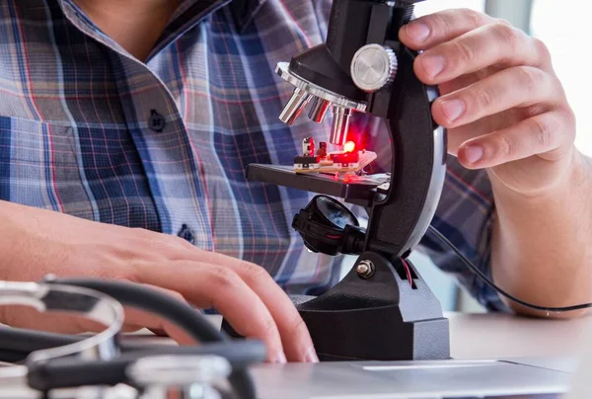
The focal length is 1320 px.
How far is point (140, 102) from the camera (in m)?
0.973
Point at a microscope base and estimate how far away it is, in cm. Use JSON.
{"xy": [375, 317], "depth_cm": 71.7}
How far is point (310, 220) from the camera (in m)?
0.771
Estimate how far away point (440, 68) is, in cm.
72.6
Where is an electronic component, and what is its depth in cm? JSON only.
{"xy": [332, 159], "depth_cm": 76.5}
